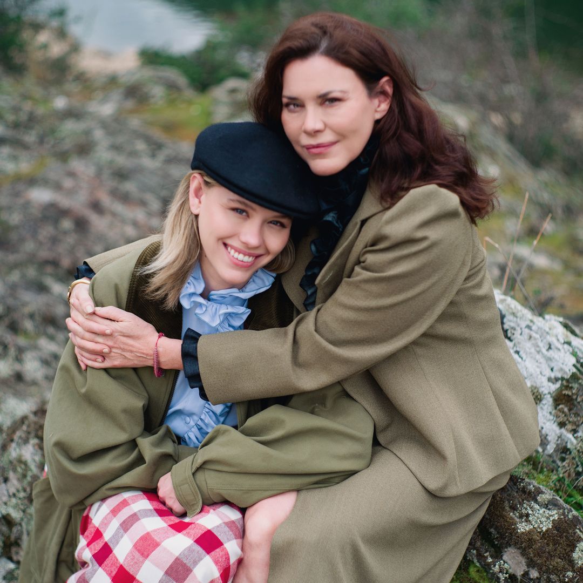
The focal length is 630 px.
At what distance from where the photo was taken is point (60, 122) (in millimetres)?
6203

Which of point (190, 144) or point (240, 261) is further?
point (190, 144)

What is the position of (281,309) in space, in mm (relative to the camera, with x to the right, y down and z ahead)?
(-37, 65, 2344)

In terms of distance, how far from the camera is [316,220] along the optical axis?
221 cm

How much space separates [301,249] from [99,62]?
10478 millimetres

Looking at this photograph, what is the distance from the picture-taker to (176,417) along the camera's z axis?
7.64 ft

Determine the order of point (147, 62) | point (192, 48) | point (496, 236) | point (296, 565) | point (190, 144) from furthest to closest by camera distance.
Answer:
point (192, 48) > point (147, 62) > point (190, 144) > point (496, 236) > point (296, 565)

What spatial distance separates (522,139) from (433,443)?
6.50m

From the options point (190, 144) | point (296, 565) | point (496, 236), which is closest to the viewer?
point (296, 565)

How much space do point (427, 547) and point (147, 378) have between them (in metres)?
1.11

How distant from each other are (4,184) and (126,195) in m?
1.04

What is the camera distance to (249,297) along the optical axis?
2232mm

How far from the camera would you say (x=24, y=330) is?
12.2 ft

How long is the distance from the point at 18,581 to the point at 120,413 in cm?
114

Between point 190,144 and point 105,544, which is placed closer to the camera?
point 105,544

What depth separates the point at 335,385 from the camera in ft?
7.02

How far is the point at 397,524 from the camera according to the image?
6.42 ft

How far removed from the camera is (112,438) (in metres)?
2.11

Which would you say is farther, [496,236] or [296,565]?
[496,236]

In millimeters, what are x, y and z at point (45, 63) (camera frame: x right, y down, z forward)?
(-3586, -3319, 9203)

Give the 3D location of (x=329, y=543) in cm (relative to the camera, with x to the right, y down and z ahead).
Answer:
(11, 75, 187)

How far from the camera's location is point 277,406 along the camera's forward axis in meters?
2.10

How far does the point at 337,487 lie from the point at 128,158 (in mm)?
4005
